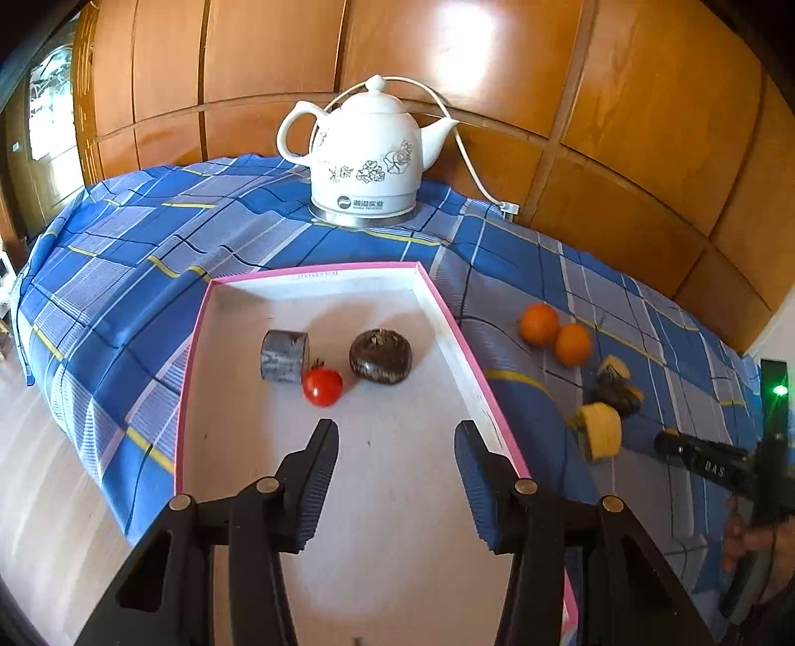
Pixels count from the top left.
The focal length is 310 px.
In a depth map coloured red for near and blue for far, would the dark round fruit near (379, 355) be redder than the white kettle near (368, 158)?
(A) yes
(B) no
(A) yes
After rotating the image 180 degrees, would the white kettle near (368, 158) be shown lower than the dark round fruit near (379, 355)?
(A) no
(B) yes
(B) yes
